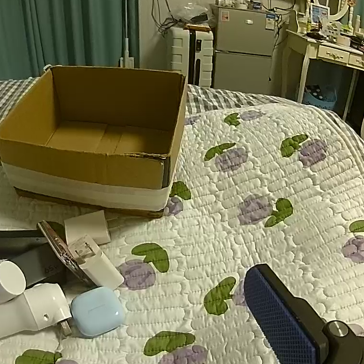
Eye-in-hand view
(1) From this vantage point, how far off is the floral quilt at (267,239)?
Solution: approximately 32.9 cm
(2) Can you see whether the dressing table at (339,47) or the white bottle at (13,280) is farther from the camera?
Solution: the dressing table
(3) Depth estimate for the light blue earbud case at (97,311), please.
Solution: approximately 25.4 cm
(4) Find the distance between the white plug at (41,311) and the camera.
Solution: approximately 23.4 cm
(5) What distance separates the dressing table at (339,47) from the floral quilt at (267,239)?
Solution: approximately 195.3 cm
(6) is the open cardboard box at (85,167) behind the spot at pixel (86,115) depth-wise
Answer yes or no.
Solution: no
